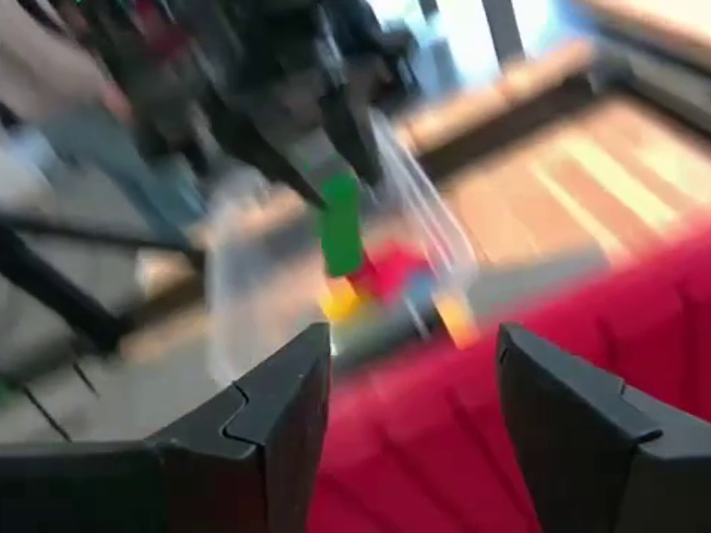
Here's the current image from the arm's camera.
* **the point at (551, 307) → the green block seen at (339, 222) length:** 17.4 cm.
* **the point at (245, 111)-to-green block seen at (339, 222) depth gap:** 5.3 cm.
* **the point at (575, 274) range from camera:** 42.0 cm.
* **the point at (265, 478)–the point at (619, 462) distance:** 4.5 cm.
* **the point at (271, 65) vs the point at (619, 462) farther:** The point at (271, 65).
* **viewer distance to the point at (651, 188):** 44.8 cm.
